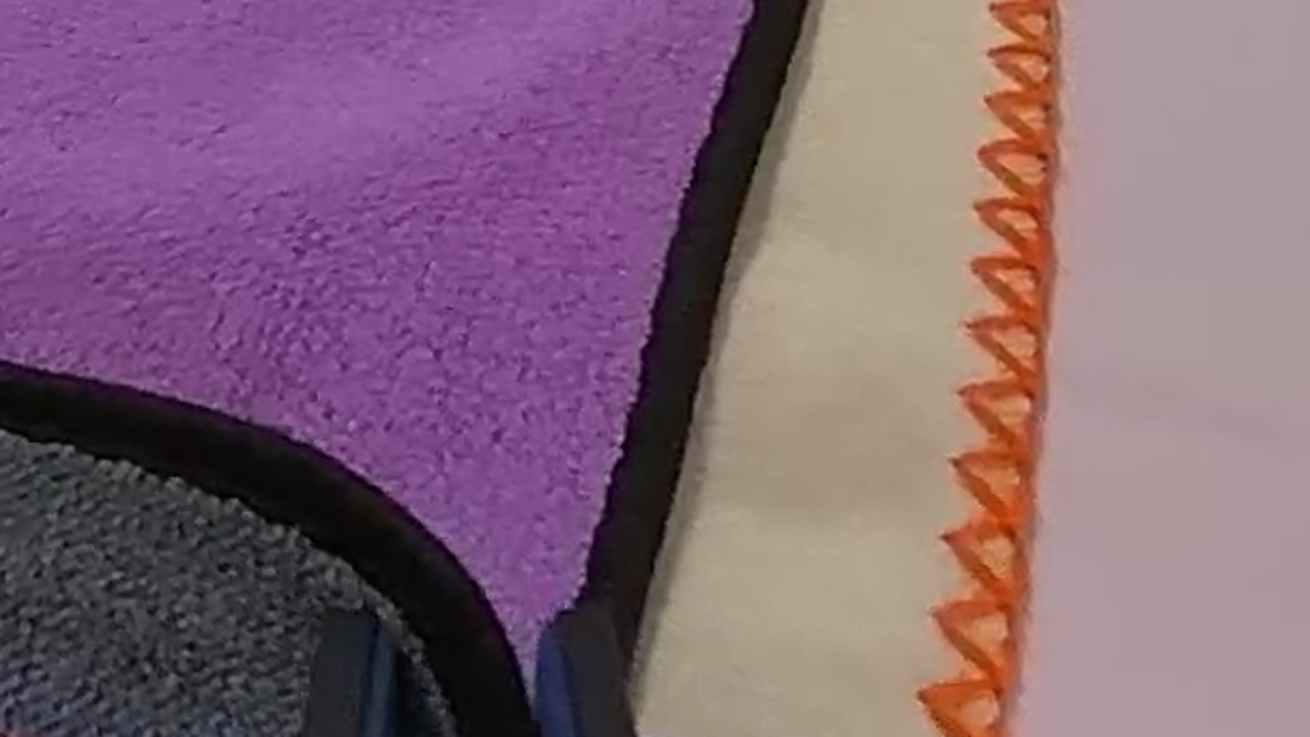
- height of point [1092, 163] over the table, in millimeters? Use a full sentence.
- Measured up from the table, point [1092, 163] is at 0 millimetres.
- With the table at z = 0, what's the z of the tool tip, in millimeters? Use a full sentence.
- The fingertips are 18 millimetres off the table.
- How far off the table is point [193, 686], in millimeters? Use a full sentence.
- Relative to the table, the height of point [193, 686] is 15 millimetres.
